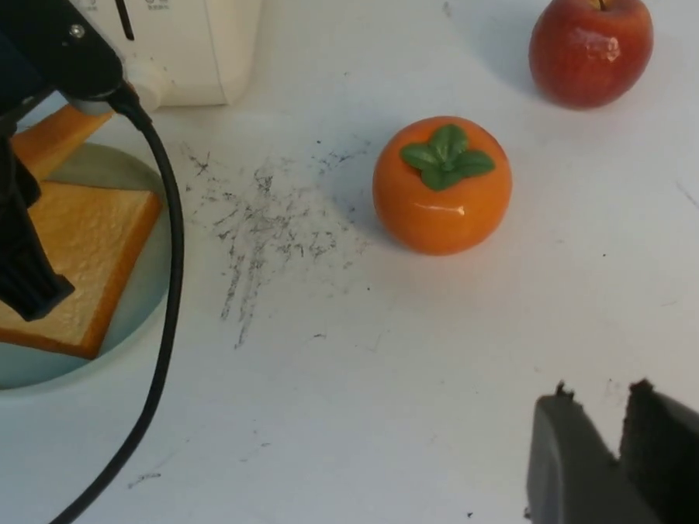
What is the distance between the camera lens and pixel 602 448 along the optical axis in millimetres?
100

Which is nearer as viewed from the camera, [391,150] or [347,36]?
[391,150]

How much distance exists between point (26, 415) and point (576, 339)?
316 mm

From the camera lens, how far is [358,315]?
0.427 meters

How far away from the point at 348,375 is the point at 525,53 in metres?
0.322

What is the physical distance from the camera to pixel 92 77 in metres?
0.229

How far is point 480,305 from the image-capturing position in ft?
1.424

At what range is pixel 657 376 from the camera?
1.338 ft

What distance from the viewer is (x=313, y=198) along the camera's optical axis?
1.583 ft

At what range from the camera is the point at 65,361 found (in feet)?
1.307

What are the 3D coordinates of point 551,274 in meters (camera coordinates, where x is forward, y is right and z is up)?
(0.448, 0.126, -0.008)

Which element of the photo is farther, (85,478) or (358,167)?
(358,167)

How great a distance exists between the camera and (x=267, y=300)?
0.432m

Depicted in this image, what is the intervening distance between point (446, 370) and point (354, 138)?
0.644ft

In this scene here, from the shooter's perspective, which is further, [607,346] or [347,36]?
[347,36]

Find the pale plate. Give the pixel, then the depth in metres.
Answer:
(8, 373), 0.394 metres

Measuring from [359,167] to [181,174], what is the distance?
0.412ft

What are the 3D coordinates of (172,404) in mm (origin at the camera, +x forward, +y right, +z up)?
(390, -99, -80)
